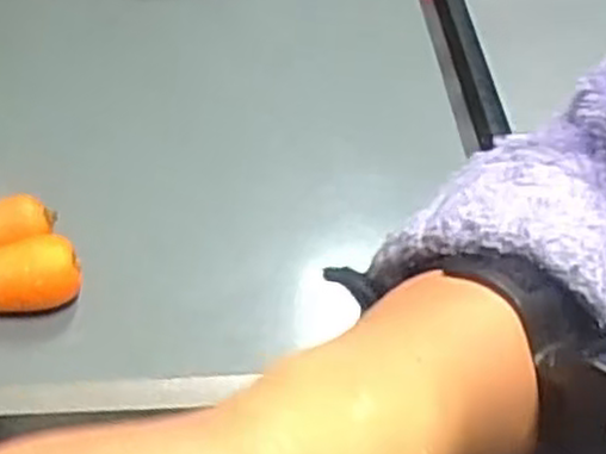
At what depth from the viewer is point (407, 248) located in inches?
12.77

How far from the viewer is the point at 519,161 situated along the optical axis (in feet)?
1.078

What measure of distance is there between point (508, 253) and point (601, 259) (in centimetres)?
2.9

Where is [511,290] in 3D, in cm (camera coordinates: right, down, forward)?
(6.6, 2.0, 29.4)

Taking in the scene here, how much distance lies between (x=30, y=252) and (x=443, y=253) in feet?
1.293

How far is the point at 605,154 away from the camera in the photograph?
13.00 inches

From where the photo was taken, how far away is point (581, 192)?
31.6 cm

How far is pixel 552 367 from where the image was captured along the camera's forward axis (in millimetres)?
285

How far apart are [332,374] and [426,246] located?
0.305ft

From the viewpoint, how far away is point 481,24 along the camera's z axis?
8.181 feet

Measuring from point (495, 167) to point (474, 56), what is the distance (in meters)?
0.679

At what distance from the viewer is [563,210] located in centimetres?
30.7

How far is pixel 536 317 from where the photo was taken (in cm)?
29.4

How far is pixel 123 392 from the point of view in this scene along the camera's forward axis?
0.635m

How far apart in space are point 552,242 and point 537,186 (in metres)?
0.028

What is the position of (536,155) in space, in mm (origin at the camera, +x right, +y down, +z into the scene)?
(83, -26, 327)

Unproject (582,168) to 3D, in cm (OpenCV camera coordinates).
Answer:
(9.8, -2.1, 32.3)
